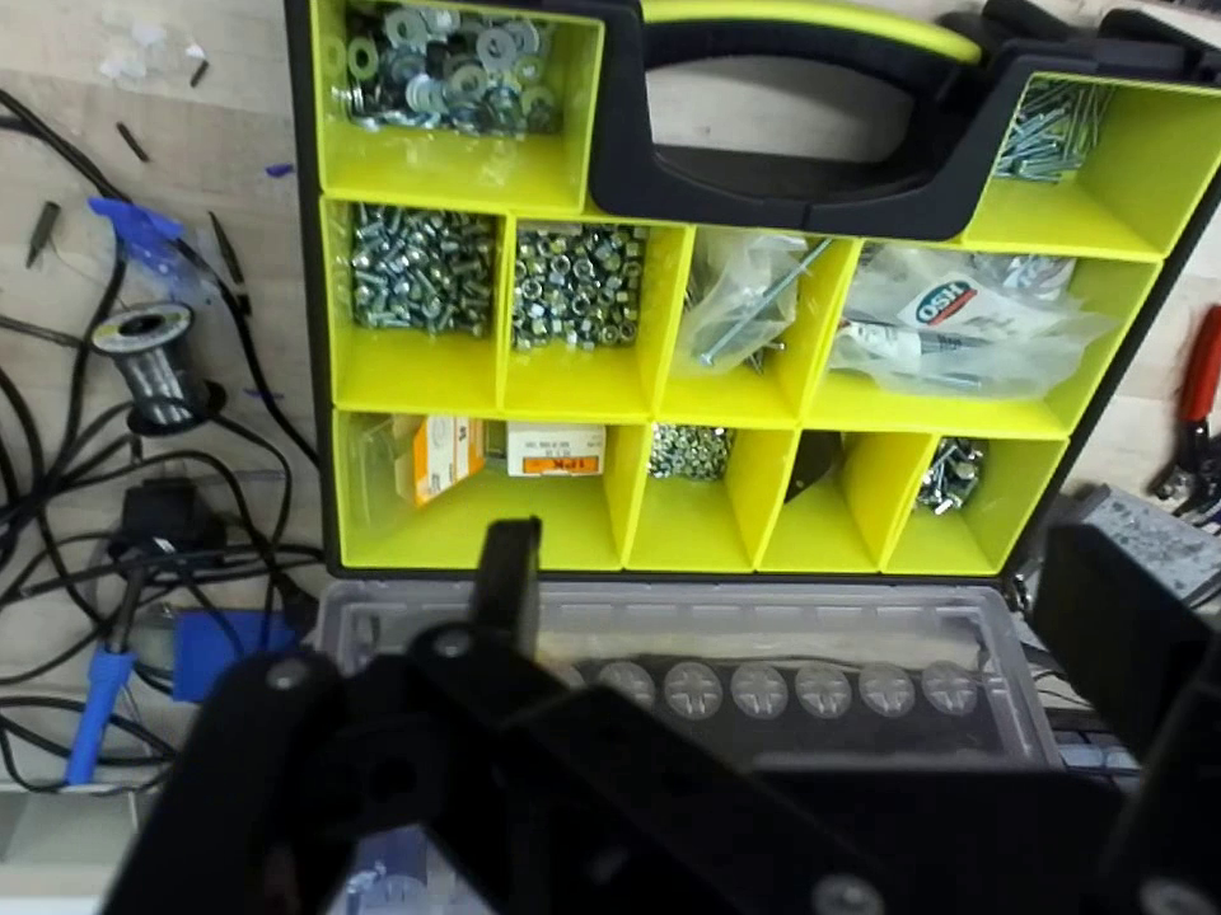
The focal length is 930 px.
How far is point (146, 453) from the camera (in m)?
0.574
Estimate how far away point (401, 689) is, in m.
0.112
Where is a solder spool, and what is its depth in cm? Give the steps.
Position in the image: (137, 338)
Endpoints: (134, 309), (182, 430)
Apparent size = √((182 - 134)² + (430 - 309)²) = 130 px
Physical size ≈ 7.0 cm
Distance = focal length · physical size / apparent size = 930 · 7.0 / 130 = 50.1 cm
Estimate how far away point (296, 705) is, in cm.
10.1
